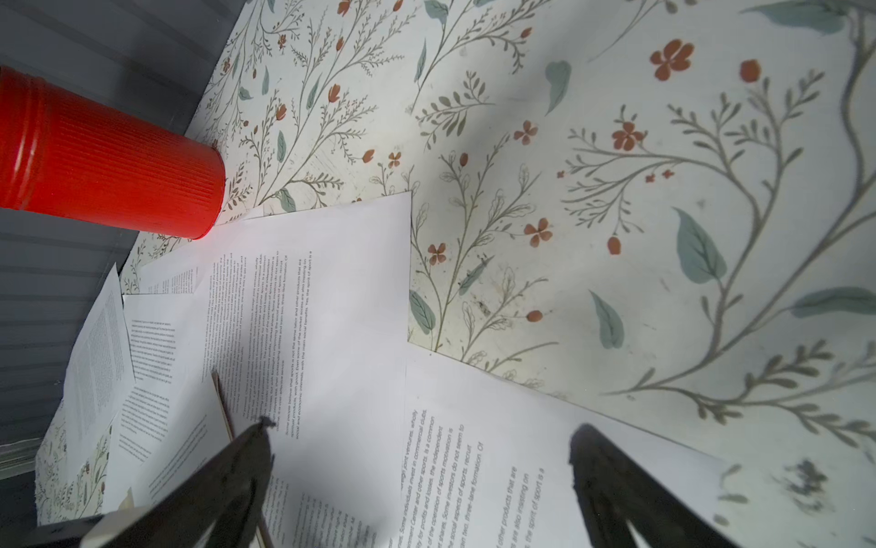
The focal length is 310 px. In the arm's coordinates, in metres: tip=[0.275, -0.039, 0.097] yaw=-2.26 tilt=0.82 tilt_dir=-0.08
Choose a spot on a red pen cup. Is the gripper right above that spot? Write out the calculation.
Red pen cup: pixel (89, 164)
Going straight down, the gripper lands at: (502, 390)
Gap right in the image ≈ -0.309 m
Gap up in the image ≈ 0.159 m
Image right, in the arm's axes = (cos(yaw), sin(yaw)) = (cos(-2.26), sin(-2.26)) = (-0.636, -0.772)
Image up, in the arm's axes = (-sin(yaw), cos(yaw)) = (0.772, -0.636)
Move = gap right × image right + gap up × image up = -0.309 × (-0.636, -0.772) + 0.159 × (0.772, -0.636) = (0.319, 0.137) m
Target = tip + move = (0.275, -0.039) + (0.319, 0.137) = (0.594, 0.098) m
Length of the move = √(0.319² + 0.137²) = 0.347 m
Lined up (within 0.02 m)? 0.347 ≥ 0.02, so no
